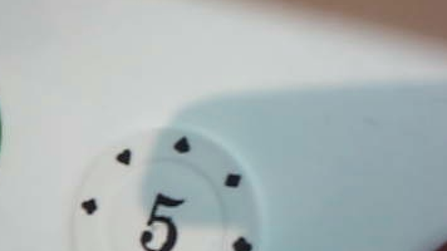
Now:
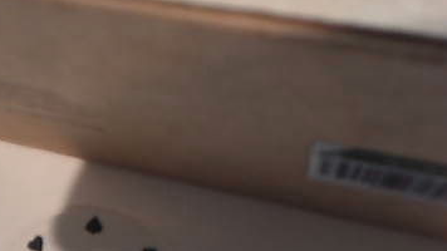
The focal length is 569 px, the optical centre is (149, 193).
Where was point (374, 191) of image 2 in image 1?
out of view
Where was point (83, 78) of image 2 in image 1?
out of view
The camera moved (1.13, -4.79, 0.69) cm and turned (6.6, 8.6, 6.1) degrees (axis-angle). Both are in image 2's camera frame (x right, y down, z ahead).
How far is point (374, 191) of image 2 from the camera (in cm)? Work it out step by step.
Same point in image 1: out of view, so can't triangulate
Estimated depth ≈ 8.0 cm
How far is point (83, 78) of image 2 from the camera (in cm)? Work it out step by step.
Same point in image 1: out of view, so can't triangulate
Estimated depth ≈ 6.6 cm
